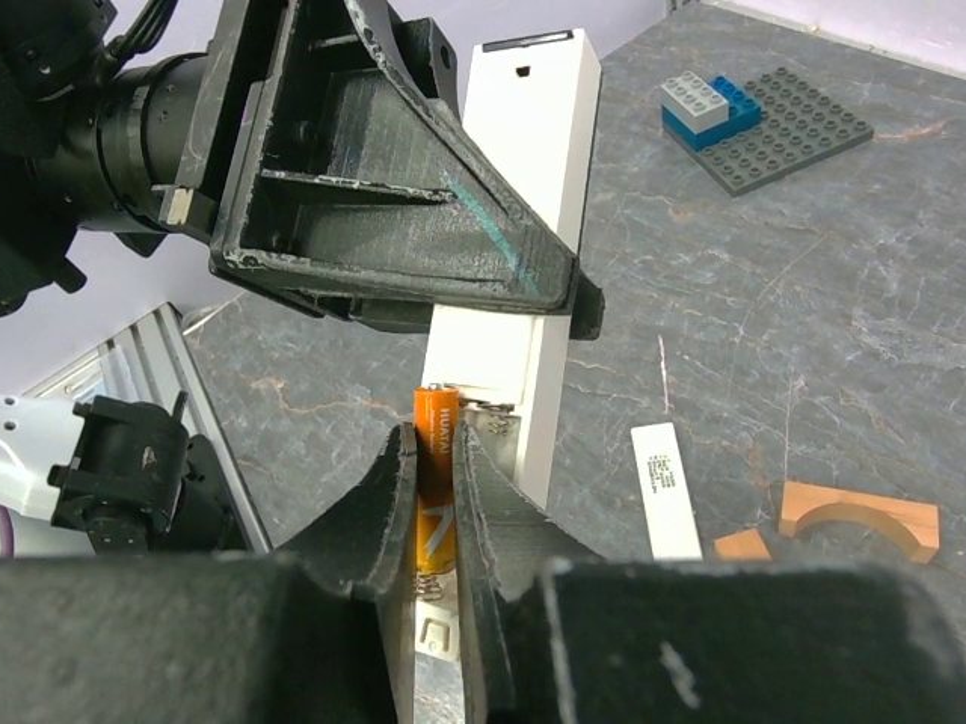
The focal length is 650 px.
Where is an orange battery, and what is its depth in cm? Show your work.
Pixel: (435, 398)
Opposite edges: (436, 385), (436, 573)
Size in pixels = 573 − 385 = 188 px
Physical size ≈ 4.1 cm
Distance = focal length × physical size / size in pixels = 650 × 4.1 / 188 = 14.2 cm
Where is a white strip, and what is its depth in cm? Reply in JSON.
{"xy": [661, 478], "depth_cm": 43.0}
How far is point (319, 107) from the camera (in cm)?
17.5
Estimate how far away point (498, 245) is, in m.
0.15
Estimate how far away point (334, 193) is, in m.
0.16
